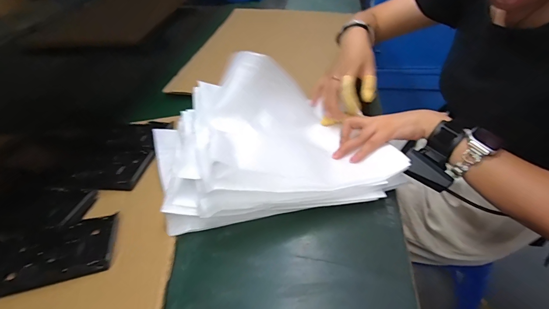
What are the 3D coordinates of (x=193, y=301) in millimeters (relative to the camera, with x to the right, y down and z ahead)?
(-81, 147, 322)

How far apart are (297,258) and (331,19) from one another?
898 mm

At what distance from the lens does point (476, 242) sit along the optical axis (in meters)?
0.58

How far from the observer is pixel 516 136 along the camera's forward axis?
1.620ft

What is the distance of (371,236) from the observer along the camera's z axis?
0.38 meters

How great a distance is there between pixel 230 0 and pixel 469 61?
1.02m

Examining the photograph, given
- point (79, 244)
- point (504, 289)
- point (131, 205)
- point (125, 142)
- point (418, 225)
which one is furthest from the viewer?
point (504, 289)

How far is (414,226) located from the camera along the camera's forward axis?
607 mm

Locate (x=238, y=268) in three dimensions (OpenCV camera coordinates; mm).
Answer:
(-39, 124, 352)

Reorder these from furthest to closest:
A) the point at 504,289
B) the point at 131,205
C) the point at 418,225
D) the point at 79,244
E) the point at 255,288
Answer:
the point at 504,289, the point at 418,225, the point at 131,205, the point at 79,244, the point at 255,288

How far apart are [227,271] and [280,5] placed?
109.1cm

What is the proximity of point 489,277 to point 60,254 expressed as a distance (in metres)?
1.12

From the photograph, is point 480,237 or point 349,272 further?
point 480,237

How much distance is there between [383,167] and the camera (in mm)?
423

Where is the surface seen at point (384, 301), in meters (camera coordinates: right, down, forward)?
(0.110, 0.148, 0.324)

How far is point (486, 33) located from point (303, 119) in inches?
11.95

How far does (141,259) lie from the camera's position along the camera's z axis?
1.155 feet

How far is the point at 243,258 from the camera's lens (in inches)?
14.28

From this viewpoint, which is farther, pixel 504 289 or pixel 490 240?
pixel 504 289

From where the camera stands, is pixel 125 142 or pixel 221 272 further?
pixel 125 142

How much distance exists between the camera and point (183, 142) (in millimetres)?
457

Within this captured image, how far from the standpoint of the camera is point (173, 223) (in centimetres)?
37.9

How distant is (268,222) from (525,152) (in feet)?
1.36
